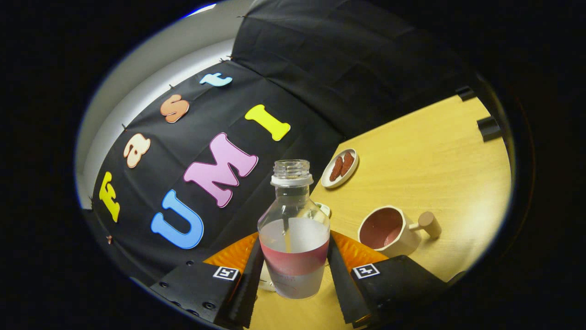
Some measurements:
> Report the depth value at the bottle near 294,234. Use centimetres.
10
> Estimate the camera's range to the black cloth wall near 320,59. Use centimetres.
75
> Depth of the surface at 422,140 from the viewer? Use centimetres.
35
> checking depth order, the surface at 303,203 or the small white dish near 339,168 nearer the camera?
surface at 303,203
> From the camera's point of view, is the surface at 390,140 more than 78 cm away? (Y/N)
N
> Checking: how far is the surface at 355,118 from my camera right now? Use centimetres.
96
